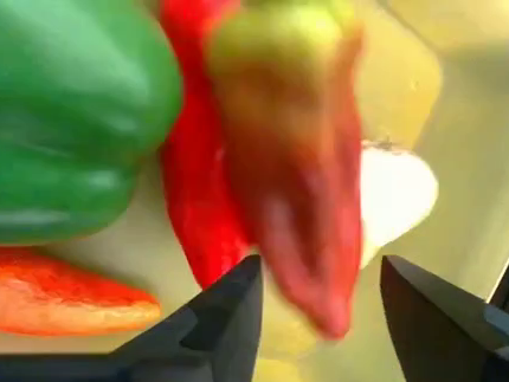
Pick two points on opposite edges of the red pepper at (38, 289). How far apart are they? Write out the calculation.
Real size ≈ 2.5 cm
Edges: (35, 333), (41, 255)
Size in pixels = √((41 - 35)² + (333 - 255)²) = 78 px
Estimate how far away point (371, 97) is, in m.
0.18
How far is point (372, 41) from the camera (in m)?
0.17
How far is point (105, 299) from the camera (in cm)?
13.6
